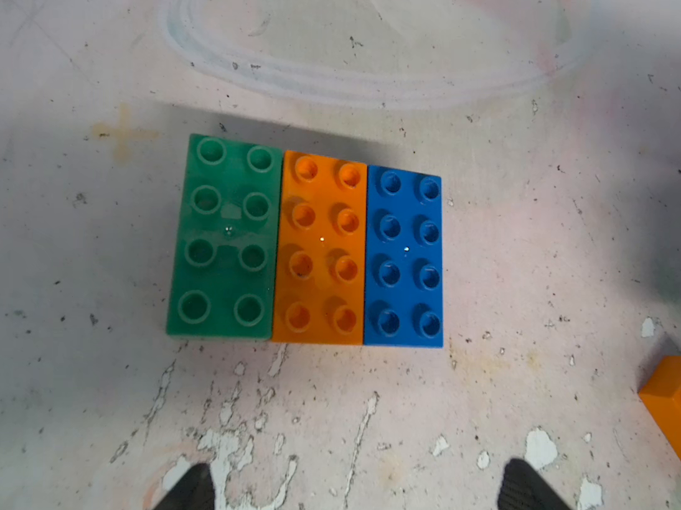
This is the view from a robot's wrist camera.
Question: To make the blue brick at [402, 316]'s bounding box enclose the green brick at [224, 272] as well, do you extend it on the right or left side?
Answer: Left

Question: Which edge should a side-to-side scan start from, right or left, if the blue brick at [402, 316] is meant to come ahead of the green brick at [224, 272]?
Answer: Right

